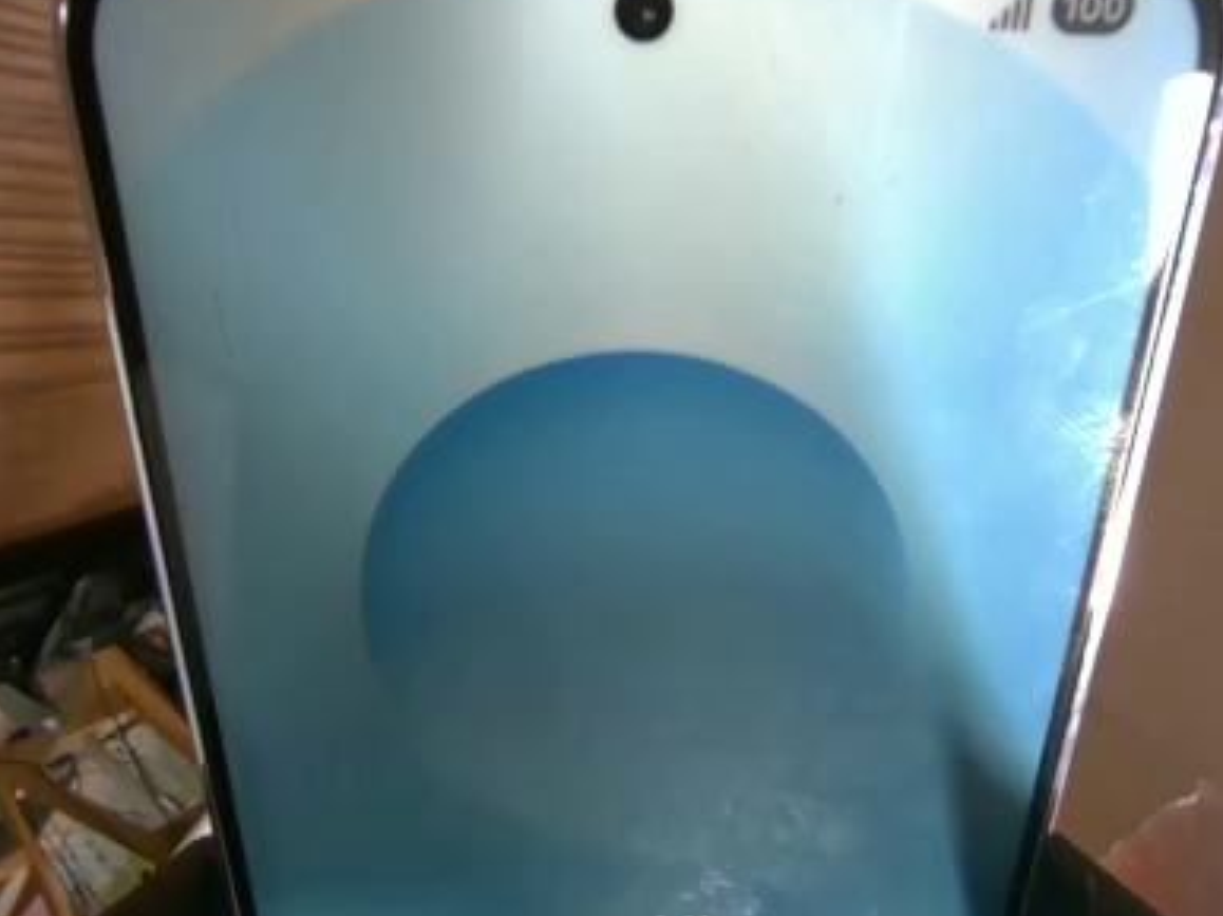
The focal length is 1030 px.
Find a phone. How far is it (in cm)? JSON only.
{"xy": [647, 255], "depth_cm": 6.7}
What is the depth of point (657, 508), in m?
0.074
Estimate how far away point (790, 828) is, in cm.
8.4
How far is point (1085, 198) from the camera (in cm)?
6.5
